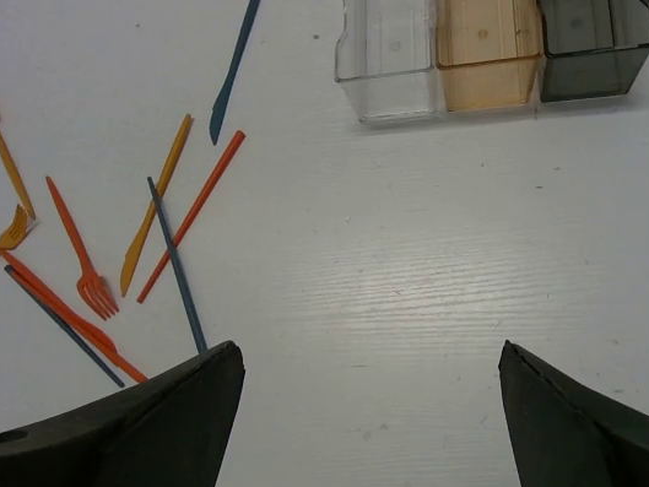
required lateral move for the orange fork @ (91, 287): left
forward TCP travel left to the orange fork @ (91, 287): 8.5 inches
